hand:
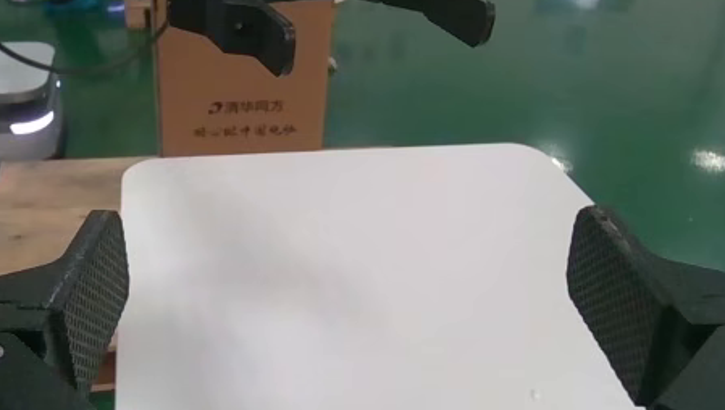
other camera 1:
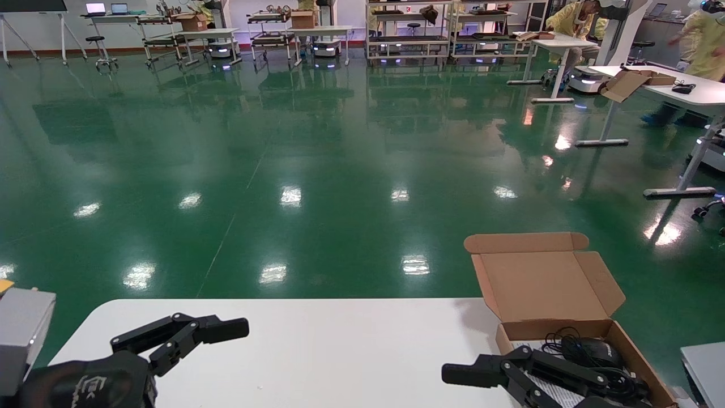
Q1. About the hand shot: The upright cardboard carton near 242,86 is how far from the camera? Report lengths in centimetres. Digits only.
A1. 165

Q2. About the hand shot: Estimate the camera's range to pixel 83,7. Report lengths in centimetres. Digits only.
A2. 341

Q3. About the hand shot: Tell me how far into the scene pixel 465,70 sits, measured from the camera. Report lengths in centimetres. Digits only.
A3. 313

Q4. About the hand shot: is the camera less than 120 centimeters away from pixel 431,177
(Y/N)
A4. Y

